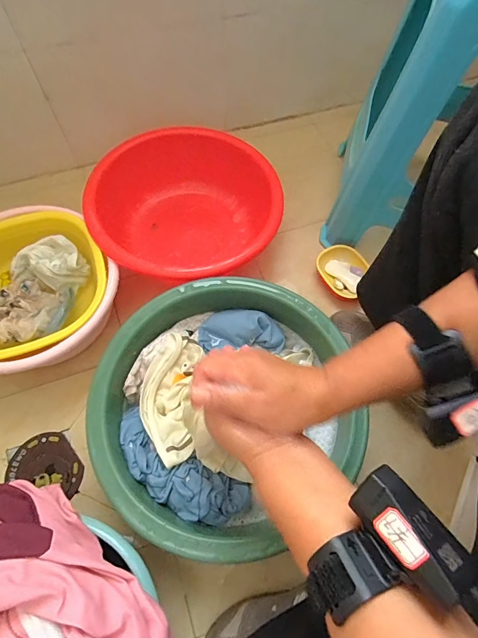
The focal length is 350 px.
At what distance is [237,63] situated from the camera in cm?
117.2

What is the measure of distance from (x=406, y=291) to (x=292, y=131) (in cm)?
64.8

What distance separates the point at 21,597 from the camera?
1.037ft

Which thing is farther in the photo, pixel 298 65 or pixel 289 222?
pixel 298 65

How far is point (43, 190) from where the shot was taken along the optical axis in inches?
34.21

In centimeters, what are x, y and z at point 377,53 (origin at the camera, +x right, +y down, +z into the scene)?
(40.6, -77.9, 102.1)

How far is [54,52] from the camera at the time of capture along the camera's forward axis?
0.746 m

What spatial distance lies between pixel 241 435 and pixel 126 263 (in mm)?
397

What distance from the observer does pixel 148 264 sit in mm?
583

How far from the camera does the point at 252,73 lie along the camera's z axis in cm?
120.5

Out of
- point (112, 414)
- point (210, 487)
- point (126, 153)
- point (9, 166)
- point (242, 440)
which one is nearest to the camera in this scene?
point (242, 440)

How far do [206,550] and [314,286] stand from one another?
503 mm

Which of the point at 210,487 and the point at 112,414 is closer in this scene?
the point at 210,487

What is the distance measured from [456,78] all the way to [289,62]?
2.789 feet

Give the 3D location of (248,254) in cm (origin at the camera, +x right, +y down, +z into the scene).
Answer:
(1.6, -11.2, 60.2)

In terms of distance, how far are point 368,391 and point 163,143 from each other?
0.683 meters

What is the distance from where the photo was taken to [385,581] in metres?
0.204

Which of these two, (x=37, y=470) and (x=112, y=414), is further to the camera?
(x=37, y=470)

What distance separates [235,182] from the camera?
0.783 m

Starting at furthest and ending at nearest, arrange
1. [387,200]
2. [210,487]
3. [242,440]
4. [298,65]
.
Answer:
[298,65] → [387,200] → [210,487] → [242,440]

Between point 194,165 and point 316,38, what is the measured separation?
62.3 centimetres

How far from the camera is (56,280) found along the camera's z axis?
0.609 metres

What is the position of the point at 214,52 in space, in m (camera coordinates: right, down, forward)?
(-0.081, -0.873, 1.140)
